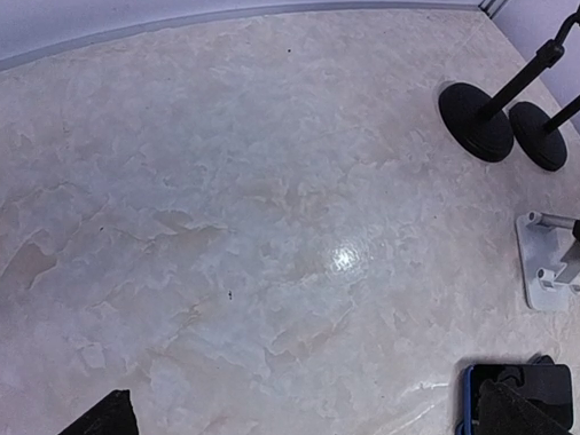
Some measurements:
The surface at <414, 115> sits 42 centimeters from the camera.
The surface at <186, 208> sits 30 centimeters from the camera.
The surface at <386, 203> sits 36 centimeters from the camera.
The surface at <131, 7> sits 36 centimeters from the camera.
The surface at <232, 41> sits 38 centimeters from the camera.
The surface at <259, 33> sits 40 centimeters from the camera.
